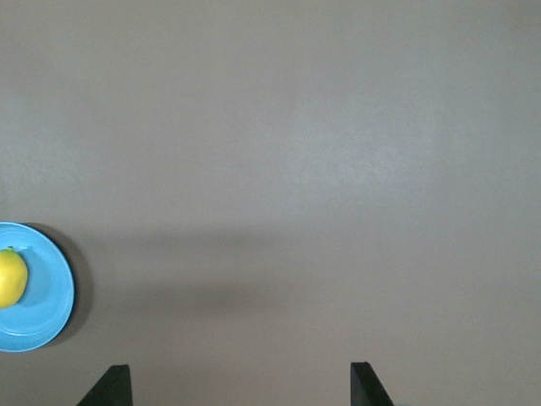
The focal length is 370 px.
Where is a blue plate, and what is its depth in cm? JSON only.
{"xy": [26, 326], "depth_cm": 57.0}
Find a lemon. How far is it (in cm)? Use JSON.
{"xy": [0, 276], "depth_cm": 51.2}
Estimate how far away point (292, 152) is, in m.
0.531
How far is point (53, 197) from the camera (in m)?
0.557
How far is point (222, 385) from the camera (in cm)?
57.7
